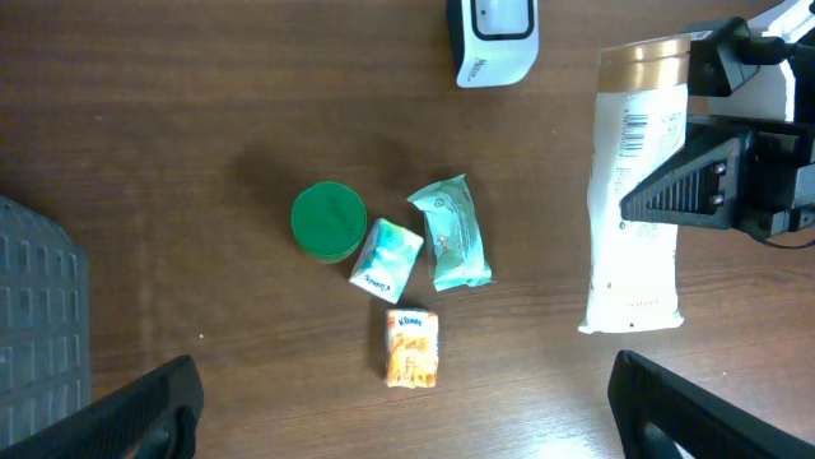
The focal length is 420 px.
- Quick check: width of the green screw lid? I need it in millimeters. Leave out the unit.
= 65
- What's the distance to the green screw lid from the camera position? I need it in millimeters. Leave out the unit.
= 362
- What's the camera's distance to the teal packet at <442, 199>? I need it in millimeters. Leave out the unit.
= 426
